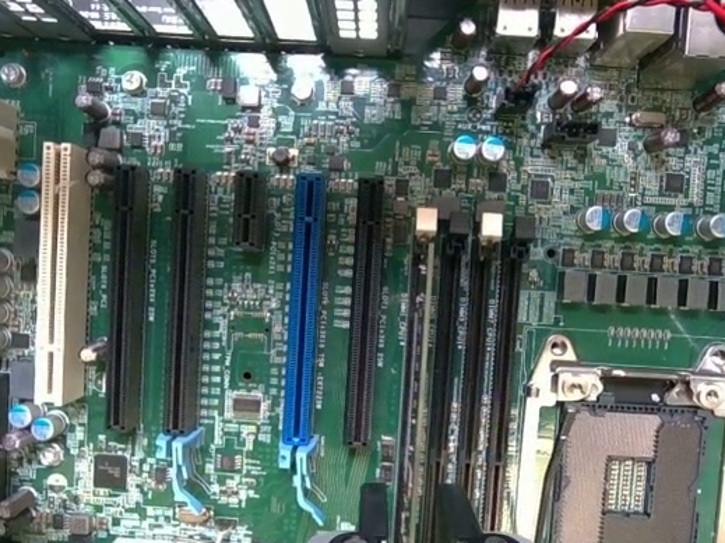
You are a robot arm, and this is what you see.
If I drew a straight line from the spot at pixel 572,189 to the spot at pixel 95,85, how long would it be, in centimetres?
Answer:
Close to 16.8 centimeters.
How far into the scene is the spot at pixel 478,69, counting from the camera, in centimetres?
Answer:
The spot at pixel 478,69 sits about 17.9 centimeters away.
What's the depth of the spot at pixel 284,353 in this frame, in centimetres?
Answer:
19.2 centimeters or so.
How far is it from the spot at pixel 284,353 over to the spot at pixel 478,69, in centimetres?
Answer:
Around 11.5 centimeters, point to point.
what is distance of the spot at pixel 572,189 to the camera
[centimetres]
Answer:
18.9 centimeters or so.
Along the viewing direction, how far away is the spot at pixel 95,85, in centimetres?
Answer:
I'd estimate 19.3 centimeters.
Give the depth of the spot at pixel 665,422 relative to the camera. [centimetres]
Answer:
It's roughly 18.6 centimeters from the lens.
